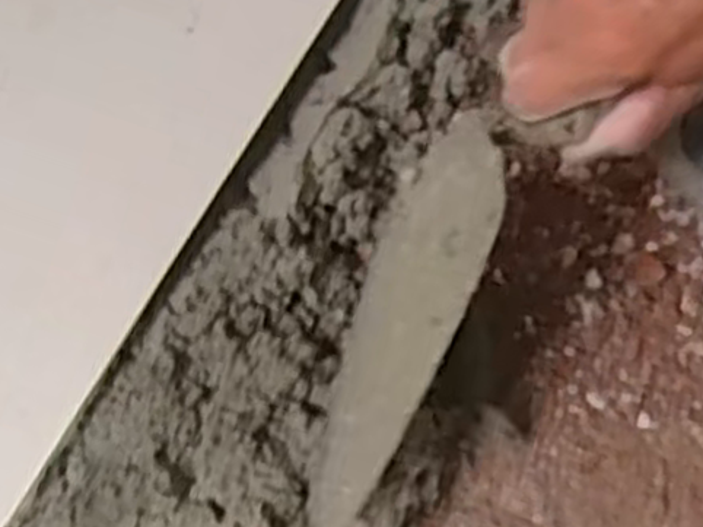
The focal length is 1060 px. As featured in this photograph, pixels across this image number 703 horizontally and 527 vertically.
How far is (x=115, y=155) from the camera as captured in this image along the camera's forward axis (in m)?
0.490

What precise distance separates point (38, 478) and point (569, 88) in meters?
0.258

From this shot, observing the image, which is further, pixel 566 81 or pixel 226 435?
pixel 226 435

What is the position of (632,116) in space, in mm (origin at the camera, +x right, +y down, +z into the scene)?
(107, -57, 417)

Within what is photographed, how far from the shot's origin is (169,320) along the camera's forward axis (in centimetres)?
44.9

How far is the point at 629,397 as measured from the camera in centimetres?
49.5

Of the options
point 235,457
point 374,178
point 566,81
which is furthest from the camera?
point 374,178

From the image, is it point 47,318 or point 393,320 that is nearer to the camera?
point 393,320

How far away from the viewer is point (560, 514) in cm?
47.1

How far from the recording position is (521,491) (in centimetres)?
47.1

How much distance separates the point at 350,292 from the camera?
484 millimetres

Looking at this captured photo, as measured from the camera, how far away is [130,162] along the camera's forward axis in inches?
19.31

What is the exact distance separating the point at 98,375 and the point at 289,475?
0.090 meters

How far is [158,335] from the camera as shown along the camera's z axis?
446 millimetres

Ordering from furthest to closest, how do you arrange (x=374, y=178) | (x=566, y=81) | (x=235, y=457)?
(x=374, y=178), (x=235, y=457), (x=566, y=81)

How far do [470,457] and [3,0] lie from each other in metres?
0.300

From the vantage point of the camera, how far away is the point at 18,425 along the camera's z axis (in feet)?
1.408

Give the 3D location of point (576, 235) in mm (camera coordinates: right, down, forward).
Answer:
(106, -14, 519)

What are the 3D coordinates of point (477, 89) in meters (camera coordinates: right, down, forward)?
(0.062, -0.086, 0.530)

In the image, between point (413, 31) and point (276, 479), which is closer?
point (276, 479)

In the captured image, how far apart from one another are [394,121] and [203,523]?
20.6 centimetres

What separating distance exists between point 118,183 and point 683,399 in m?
0.275
